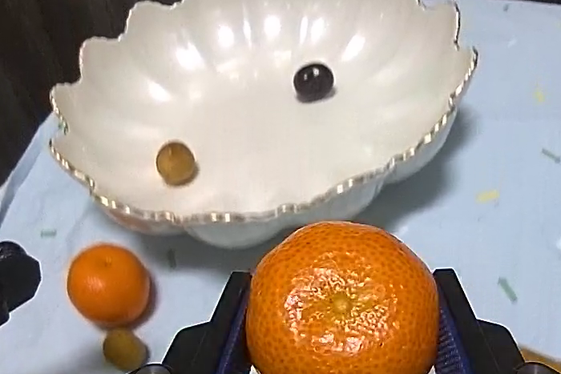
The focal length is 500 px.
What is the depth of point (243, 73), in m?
0.402
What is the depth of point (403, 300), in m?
0.095
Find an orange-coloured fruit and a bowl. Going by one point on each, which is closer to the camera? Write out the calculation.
Orange-coloured fruit: at (344, 308), depth ≈ 9.2 cm
Bowl: at (202, 70), depth ≈ 40.0 cm
Depths: 9.2 < 40.0
Closer to the camera: orange-coloured fruit
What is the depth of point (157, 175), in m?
0.318
